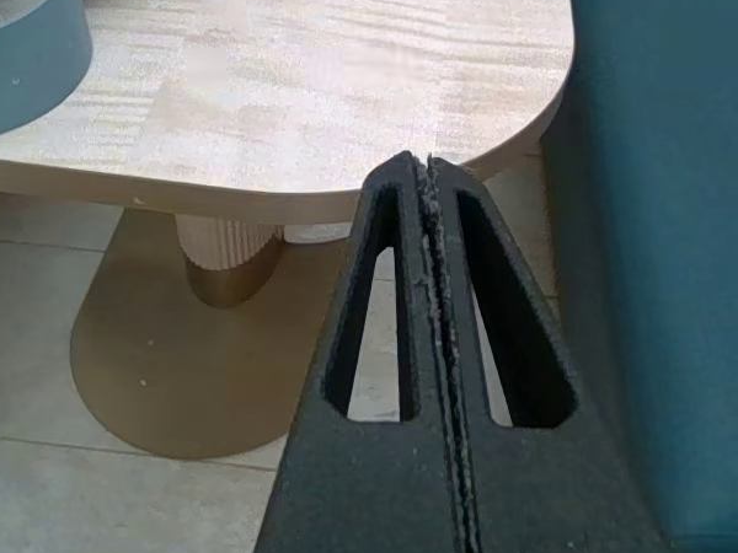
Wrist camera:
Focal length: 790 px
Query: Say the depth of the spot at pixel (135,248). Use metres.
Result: 1.162 m
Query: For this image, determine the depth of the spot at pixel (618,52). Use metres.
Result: 0.906 m
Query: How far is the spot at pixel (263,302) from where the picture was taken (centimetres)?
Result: 111.2 cm
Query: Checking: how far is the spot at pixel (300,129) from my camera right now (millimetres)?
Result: 349 mm
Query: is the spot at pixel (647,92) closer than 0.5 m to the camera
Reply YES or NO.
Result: NO
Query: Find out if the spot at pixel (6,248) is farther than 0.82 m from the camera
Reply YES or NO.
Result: YES
